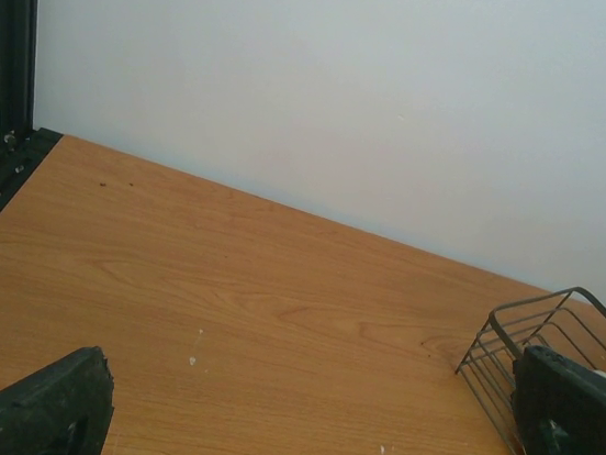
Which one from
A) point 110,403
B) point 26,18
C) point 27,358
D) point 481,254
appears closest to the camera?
point 110,403

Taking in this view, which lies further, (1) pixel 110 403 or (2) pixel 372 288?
(2) pixel 372 288

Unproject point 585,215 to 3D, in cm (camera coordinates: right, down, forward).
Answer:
(46.7, -1.9, 70.1)

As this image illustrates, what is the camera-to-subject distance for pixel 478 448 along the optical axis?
1.566 ft

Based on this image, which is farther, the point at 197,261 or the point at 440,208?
the point at 440,208

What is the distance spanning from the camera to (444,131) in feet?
1.95

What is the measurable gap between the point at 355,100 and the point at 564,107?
0.946ft

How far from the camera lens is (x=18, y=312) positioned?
1.236ft

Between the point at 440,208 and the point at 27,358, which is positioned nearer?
the point at 27,358

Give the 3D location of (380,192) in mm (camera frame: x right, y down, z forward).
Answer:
(119, -53, 658)

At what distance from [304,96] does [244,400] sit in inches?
14.50

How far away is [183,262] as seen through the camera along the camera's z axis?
49.5cm

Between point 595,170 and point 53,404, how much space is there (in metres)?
0.76

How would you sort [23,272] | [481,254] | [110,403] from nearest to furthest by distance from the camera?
[110,403] < [23,272] < [481,254]

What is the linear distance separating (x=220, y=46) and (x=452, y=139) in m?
0.34

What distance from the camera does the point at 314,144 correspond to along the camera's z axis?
600mm

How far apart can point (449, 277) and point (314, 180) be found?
0.28m

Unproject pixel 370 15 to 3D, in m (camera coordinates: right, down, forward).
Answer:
(0.079, -0.247, 0.492)

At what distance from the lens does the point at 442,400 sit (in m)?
0.51

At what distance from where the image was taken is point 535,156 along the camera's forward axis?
623mm

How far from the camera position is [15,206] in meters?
0.45

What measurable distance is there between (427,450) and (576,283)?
54.4 centimetres

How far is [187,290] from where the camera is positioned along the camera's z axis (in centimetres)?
46.9
